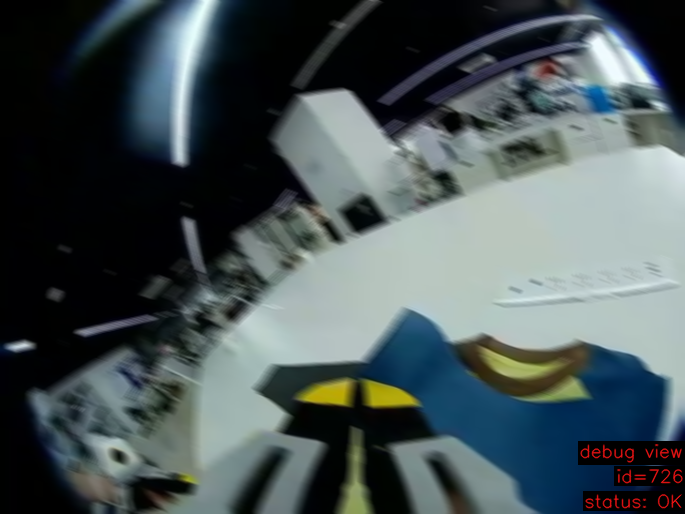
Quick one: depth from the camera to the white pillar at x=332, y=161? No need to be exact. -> 247 centimeters
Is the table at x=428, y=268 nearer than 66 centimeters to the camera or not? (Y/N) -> Y
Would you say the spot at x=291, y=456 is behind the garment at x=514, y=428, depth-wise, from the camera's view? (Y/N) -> N
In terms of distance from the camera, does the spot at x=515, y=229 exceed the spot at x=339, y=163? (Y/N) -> N
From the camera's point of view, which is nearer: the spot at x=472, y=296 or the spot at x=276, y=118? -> the spot at x=472, y=296
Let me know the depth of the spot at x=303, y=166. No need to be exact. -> 281 centimeters
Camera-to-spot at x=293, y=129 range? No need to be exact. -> 247 centimeters
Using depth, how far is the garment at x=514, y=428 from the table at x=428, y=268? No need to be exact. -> 38 centimeters
